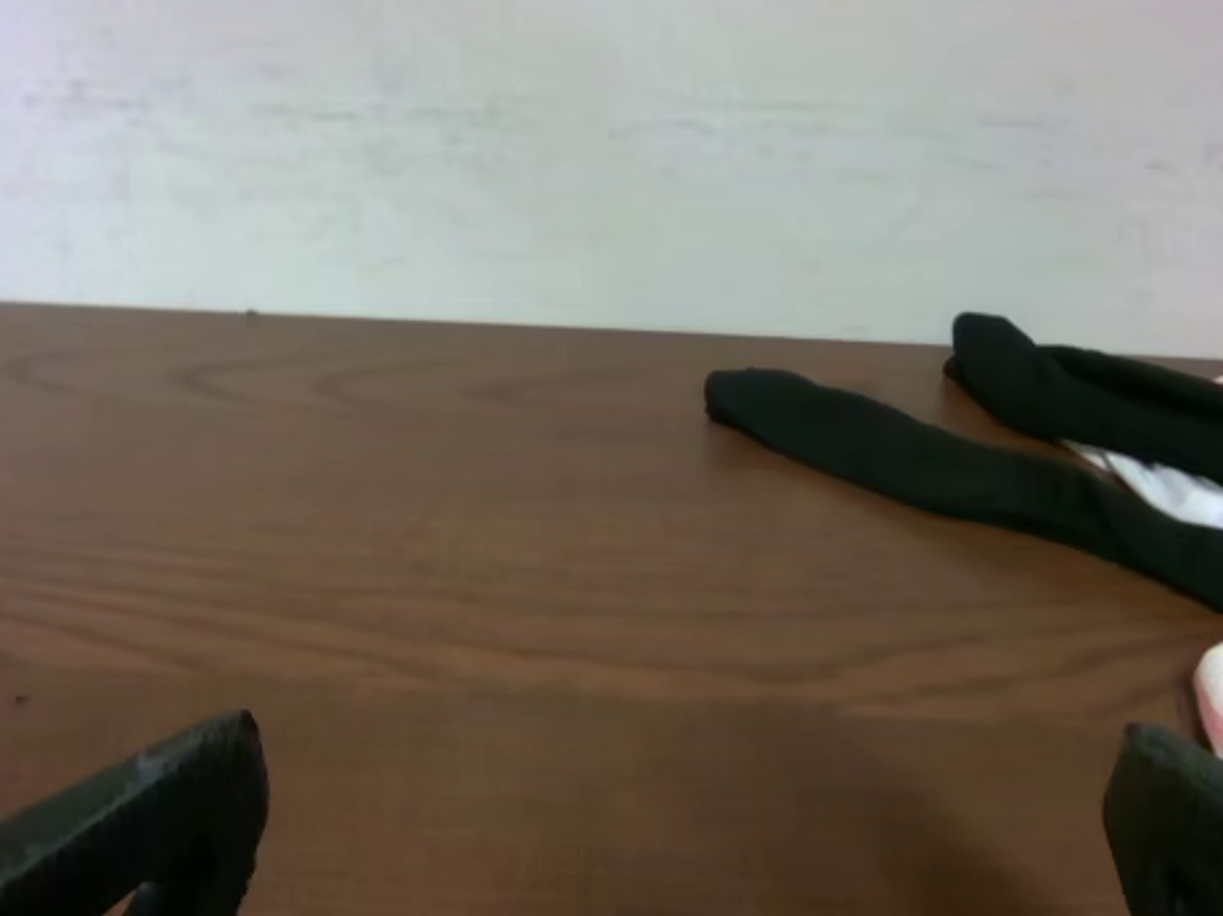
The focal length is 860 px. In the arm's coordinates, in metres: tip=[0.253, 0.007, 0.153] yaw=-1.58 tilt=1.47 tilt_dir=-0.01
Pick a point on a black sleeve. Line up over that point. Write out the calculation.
Black sleeve: pixel (962, 467)
Where the gripper would land: below the image
Offset right in the image ~ 0.136 m
Offset up in the image ~ 0.317 m
Image right, in the arm's axes = (cos(yaw), sin(yaw)) = (cos(-1.58), sin(-1.58)) = (-0.009, -1.000)
Image up, in the arm's axes = (-sin(yaw), cos(yaw)) = (1.000, -0.009)
Move = offset right * image right + offset up * image up = 0.136 * (-0.009, -1.000) + 0.317 * (1.000, -0.009) = (0.316, -0.139) m
Goal = tip + move = (0.253, 0.007) + (0.316, -0.139) = (0.569, -0.132) m
Distance to move = sqrt(0.316**2 + (-0.139)**2) = 0.345 m
Lined up before the move (within 0.02 m)? 0.345 >= 0.02, so no
